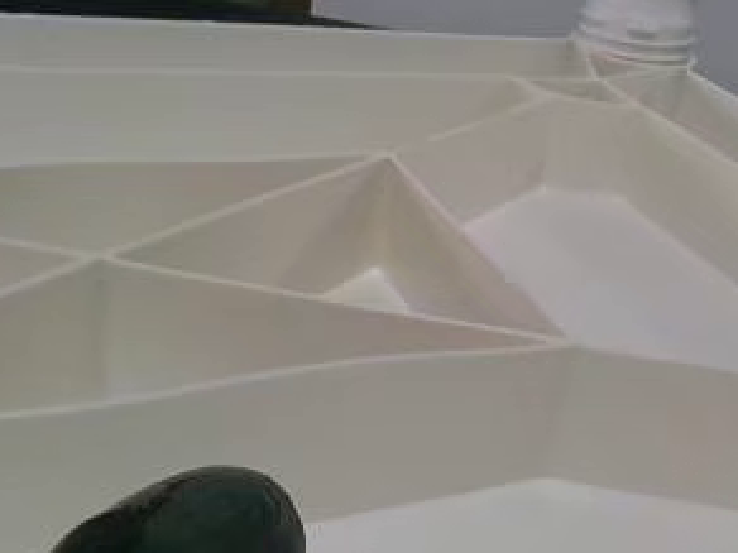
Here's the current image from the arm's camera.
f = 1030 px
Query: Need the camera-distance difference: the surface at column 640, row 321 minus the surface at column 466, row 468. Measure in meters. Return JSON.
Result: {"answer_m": 0.054}
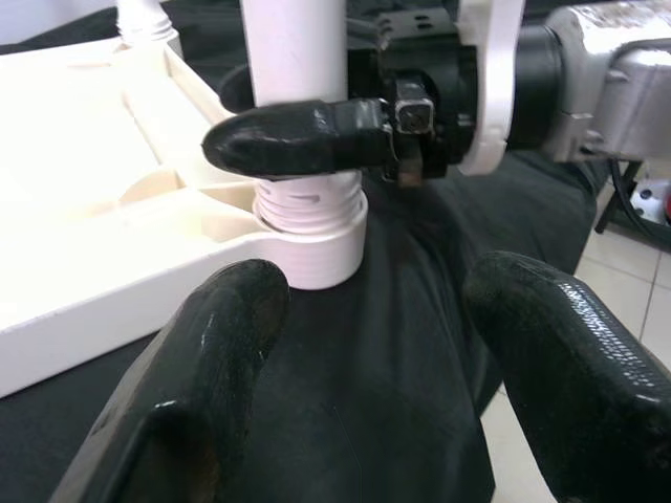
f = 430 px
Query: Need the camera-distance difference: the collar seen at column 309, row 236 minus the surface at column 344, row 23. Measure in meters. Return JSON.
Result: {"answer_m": 0.047}
